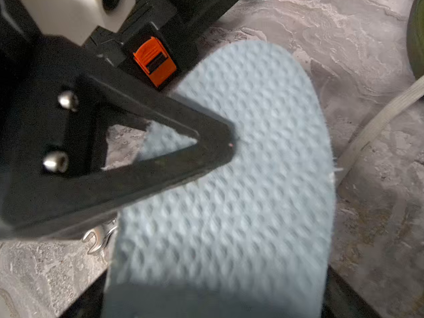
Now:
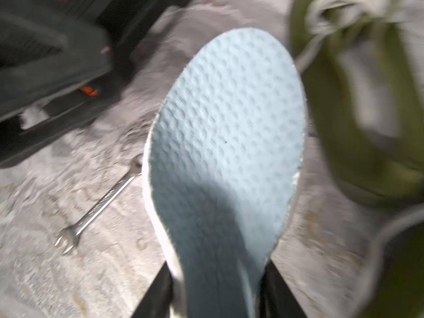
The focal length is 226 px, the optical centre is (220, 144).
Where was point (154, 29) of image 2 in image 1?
[223, 18]
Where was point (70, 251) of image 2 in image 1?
[97, 251]
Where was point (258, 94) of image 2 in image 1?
moved
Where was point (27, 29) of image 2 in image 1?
moved
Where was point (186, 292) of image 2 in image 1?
moved
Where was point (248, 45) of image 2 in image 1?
moved
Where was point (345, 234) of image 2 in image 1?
out of view
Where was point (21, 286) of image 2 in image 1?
[39, 277]
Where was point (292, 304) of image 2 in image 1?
on the gripper
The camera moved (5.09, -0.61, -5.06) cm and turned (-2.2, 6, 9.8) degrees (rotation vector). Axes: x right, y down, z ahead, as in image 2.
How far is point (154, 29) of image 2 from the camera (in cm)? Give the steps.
In image 1: (223, 18)
Lens distortion: small, but non-square pixels can throw off triangulation
Estimated depth ≈ 37.6 cm
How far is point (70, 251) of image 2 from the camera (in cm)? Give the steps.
In image 1: (97, 251)
Lens distortion: small, but non-square pixels can throw off triangulation
Estimated depth ≈ 27.5 cm
